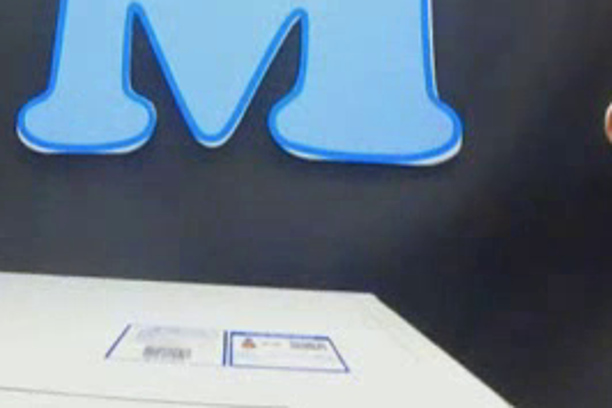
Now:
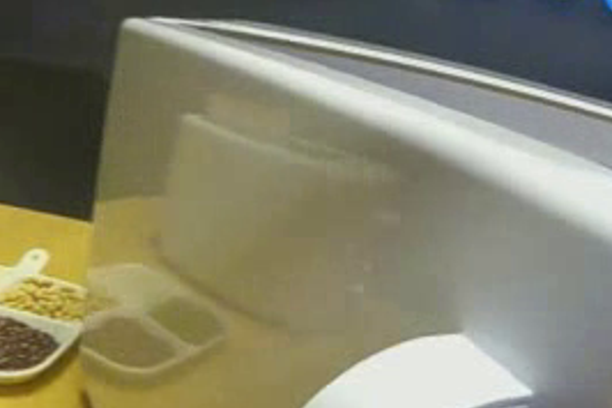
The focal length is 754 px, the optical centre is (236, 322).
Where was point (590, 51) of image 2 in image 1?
[266, 211]
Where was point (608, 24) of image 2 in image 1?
[285, 167]
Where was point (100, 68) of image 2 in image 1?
out of view
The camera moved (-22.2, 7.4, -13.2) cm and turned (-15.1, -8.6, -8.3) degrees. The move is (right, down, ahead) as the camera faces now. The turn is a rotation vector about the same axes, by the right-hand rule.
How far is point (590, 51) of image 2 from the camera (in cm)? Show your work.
In image 1: (266, 211)
Lens distortion: too large to triangulate
Depth ≈ 62.3 cm
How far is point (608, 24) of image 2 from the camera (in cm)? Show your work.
In image 1: (285, 167)
Lens distortion: too large to triangulate
Depth ≈ 60.7 cm
